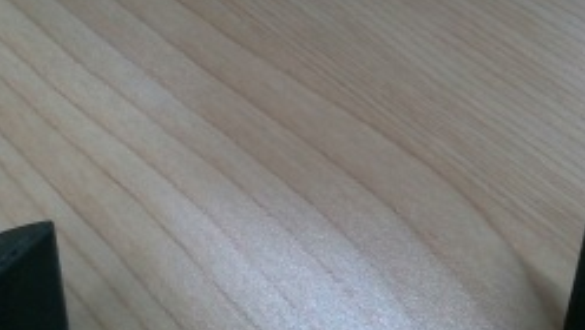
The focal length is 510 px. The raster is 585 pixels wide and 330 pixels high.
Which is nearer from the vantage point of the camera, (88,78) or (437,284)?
(437,284)

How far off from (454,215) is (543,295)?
2.3 centimetres

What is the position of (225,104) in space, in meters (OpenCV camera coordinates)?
(-0.016, -0.014, 0.122)

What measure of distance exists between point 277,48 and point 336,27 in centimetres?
1.7

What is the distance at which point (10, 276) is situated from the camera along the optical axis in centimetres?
6.4

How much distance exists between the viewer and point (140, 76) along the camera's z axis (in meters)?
0.125

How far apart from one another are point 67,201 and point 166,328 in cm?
3.6

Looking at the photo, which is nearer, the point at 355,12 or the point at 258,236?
the point at 258,236

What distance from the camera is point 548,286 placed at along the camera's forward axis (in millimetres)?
103

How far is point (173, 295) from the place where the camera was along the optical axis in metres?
0.098

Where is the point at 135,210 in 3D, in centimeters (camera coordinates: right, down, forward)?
(-3.3, 1.0, 10.7)

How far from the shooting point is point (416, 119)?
0.402 feet

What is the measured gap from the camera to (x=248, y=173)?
113 mm

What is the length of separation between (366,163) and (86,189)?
0.202 feet

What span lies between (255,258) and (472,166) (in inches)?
2.08

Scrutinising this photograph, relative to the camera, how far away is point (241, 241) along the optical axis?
105mm

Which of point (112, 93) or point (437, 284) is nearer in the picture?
point (437, 284)

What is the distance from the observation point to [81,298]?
0.318 feet

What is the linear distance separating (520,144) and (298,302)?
0.208 ft

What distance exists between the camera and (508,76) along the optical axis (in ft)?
0.428

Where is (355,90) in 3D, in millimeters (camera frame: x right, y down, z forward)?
(15, -18, 126)
